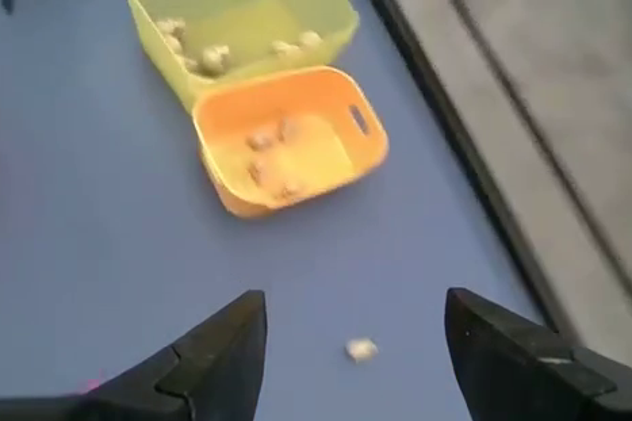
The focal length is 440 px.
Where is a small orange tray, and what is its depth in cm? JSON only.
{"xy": [310, 100], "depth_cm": 42.8}
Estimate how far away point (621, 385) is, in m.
0.06
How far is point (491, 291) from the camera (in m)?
0.44
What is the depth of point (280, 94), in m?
0.40
